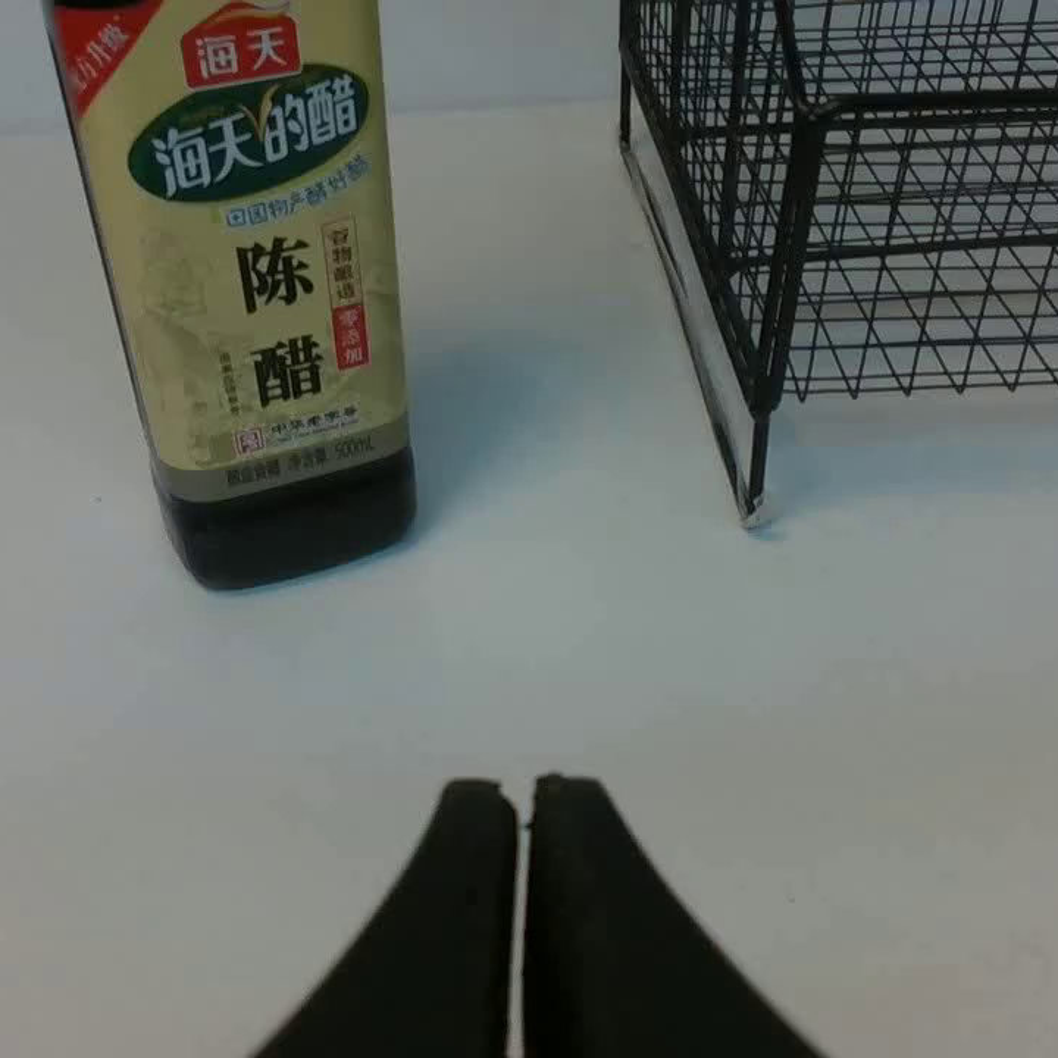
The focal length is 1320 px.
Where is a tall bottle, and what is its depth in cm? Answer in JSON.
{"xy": [225, 100], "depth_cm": 27.9}
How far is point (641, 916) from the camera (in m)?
0.089
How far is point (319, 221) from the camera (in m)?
0.306
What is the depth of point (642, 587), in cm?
36.6
